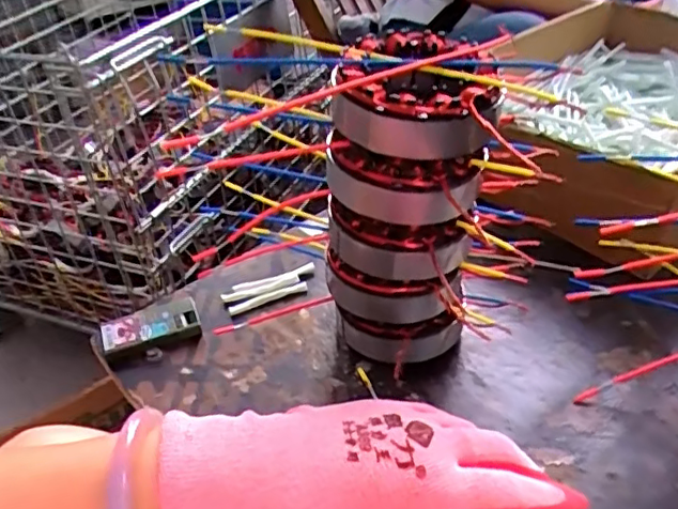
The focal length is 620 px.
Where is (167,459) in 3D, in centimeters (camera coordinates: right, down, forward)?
(-6.7, 8.0, 24.5)

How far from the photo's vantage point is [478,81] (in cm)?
30.6

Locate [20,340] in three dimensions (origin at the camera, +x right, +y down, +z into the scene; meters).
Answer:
(-0.686, 0.186, 1.344)

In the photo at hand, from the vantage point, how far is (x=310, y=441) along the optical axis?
26.0 cm

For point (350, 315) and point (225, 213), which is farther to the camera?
point (225, 213)

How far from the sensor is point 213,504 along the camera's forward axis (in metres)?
0.244

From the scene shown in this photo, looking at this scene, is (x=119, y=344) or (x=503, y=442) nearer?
(x=503, y=442)

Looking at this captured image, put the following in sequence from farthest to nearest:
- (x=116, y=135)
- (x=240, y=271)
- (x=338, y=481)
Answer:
1. (x=116, y=135)
2. (x=240, y=271)
3. (x=338, y=481)

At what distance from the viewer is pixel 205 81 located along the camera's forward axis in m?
1.123

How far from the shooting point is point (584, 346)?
16.36 inches

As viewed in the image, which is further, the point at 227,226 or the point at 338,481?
the point at 227,226

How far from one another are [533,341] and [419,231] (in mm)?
145

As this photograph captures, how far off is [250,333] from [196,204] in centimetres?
62.8

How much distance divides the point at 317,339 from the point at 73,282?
2.660 ft

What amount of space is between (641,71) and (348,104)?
1.531 feet

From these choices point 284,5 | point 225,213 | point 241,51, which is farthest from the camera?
point 284,5

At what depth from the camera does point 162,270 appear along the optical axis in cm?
99.2

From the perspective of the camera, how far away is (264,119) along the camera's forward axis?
4.092ft

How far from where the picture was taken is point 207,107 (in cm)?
126.0

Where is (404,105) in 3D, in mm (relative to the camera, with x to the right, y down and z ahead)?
(31, -70, 294)

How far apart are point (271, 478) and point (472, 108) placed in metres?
0.186

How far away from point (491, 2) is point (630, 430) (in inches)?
25.72

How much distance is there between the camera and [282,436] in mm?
263
